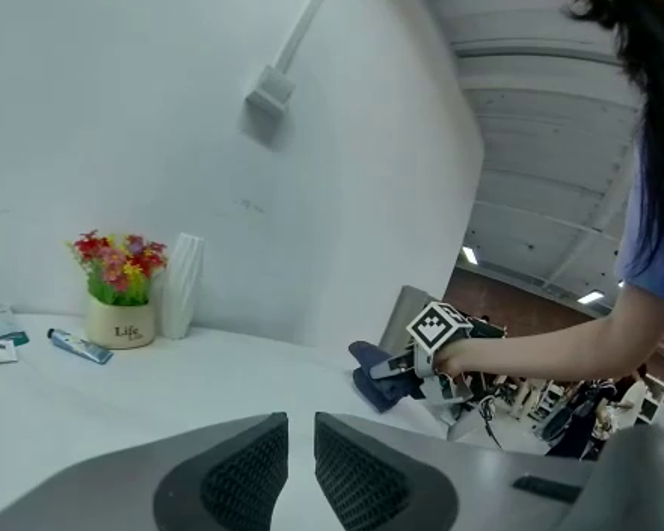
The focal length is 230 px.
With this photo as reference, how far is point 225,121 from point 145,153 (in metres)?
0.181

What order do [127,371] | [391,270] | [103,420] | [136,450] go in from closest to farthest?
[136,450]
[103,420]
[127,371]
[391,270]

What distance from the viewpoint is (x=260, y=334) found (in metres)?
0.624

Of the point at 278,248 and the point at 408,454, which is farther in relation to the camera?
the point at 278,248

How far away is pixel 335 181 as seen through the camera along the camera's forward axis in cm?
70.5

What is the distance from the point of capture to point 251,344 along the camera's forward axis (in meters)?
0.500

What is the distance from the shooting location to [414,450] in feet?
0.213

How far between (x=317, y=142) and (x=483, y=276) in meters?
5.449

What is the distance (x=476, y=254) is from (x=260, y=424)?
5.630 m

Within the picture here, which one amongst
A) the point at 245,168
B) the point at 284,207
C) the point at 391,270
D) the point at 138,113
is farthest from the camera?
the point at 391,270

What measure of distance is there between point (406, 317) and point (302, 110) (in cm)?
103.8

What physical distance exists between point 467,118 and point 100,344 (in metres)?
2.172

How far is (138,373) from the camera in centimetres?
24.4

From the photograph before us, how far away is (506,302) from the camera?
4473 mm

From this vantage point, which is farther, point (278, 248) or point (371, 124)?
point (371, 124)

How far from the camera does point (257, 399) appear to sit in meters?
0.317

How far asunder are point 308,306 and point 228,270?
31.6 centimetres

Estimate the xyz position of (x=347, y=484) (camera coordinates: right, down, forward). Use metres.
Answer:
(0.010, 0.087, 0.067)

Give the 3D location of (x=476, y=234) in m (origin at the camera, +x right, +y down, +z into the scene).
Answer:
(2.619, -0.618, 3.934)

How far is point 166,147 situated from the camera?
358mm

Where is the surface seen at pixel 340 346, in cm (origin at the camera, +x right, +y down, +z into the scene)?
(4.2, 35.0, 95.3)

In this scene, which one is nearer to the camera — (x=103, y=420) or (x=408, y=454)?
(x=408, y=454)

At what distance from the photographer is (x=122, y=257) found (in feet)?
0.826
